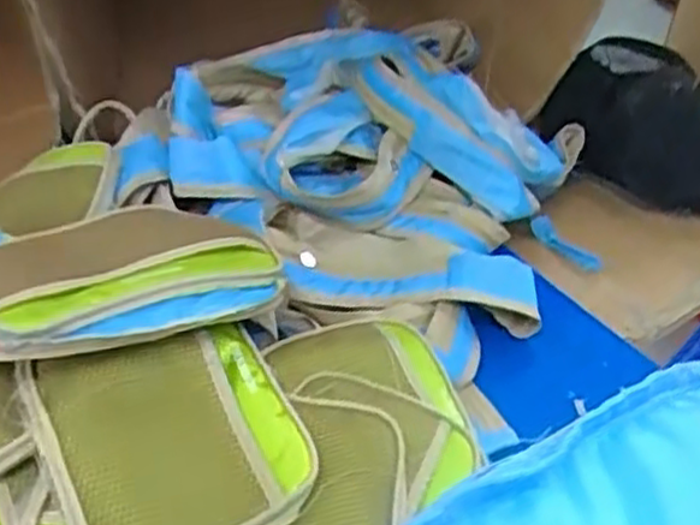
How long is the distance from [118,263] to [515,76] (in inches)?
27.08

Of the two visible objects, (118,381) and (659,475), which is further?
(118,381)

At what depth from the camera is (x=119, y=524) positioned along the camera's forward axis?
18.34 inches

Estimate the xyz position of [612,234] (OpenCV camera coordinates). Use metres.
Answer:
(0.264, -0.028, 0.838)

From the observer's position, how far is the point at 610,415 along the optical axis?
0.875ft

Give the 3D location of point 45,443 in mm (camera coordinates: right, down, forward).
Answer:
(-165, 98, 464)

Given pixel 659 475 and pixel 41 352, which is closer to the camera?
pixel 659 475

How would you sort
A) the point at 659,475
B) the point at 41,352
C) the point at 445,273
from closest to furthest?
1. the point at 659,475
2. the point at 41,352
3. the point at 445,273

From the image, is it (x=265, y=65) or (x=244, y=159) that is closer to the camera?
(x=244, y=159)

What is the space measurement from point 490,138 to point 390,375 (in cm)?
27.3

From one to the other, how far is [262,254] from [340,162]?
221 millimetres

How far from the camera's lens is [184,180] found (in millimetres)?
723

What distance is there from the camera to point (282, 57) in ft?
3.040

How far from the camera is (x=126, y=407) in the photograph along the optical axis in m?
0.494

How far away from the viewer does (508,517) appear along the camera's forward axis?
0.748ft

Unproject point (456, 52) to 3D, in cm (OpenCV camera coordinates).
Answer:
(13.4, -26.4, 105.8)

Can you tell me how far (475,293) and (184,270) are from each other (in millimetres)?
234

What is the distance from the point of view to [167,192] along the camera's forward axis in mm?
720

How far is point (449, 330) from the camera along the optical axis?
64.8 centimetres

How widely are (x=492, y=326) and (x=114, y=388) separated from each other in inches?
12.32

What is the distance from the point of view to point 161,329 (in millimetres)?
501

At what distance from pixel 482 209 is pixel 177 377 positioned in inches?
13.94

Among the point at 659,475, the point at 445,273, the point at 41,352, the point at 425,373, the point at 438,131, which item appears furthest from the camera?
the point at 438,131
